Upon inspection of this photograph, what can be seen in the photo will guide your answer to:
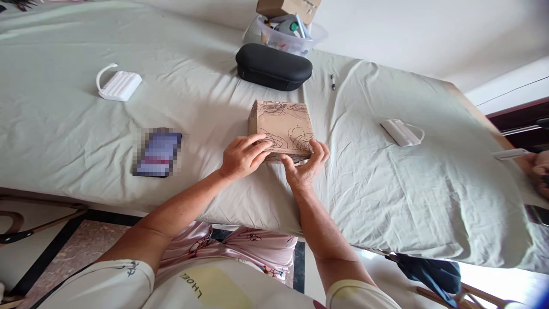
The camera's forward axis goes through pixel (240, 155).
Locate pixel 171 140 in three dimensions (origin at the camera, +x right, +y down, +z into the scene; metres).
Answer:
(-0.189, -0.053, 0.370)

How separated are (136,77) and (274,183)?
1.991ft

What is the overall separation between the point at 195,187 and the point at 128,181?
0.17 meters

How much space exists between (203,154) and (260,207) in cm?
23.4

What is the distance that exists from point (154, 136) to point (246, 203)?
0.33 metres

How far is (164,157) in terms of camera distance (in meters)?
0.36

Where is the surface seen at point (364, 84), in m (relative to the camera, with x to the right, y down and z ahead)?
(0.616, -0.466, 0.669)

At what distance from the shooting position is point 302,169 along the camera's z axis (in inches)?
11.41

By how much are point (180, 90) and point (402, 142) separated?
844 mm

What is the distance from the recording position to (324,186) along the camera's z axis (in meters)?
0.39

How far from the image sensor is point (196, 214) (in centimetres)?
28.3

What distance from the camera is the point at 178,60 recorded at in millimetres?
549

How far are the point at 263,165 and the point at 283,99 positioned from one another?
37.5 centimetres

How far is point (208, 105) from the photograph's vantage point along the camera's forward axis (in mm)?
461

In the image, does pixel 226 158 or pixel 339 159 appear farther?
pixel 339 159

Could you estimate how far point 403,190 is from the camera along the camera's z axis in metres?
0.43

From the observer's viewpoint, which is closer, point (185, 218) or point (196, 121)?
point (185, 218)

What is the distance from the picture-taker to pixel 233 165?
27.1 centimetres

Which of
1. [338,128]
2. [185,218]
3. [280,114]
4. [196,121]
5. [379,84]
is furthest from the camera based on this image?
[379,84]

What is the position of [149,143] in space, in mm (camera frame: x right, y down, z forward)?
(-234, -40, 349)

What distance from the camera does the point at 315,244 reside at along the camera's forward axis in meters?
0.28

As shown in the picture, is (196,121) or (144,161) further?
(196,121)

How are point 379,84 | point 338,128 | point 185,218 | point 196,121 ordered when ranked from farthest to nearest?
point 379,84
point 338,128
point 196,121
point 185,218
